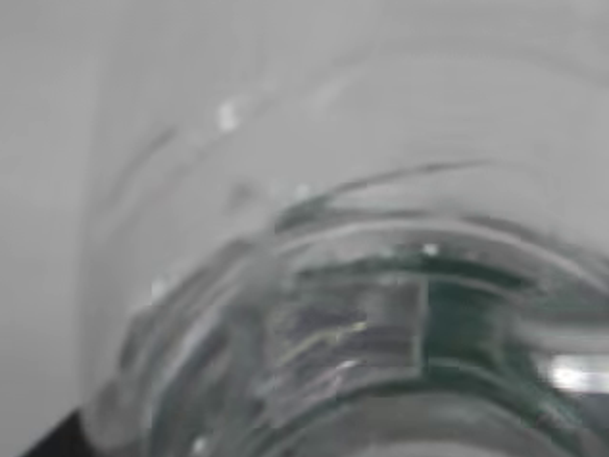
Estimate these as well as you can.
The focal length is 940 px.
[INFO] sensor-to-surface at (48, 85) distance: 31.2 centimetres
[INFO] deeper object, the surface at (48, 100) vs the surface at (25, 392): the surface at (48, 100)
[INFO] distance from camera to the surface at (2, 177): 27.4 centimetres
